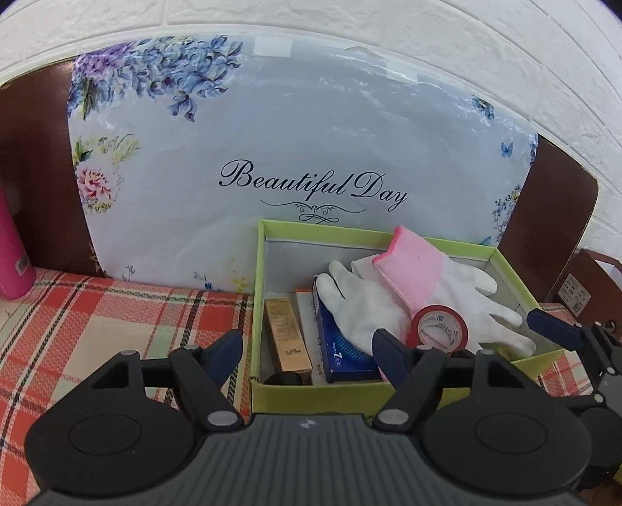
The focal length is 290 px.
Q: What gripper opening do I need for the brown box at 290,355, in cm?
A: Just about 3 centimetres.
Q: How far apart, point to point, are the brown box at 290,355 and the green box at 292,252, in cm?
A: 10 centimetres or so.
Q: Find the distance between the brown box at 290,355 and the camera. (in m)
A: Maybe 0.22 metres.
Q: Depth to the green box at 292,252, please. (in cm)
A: Around 28 centimetres.
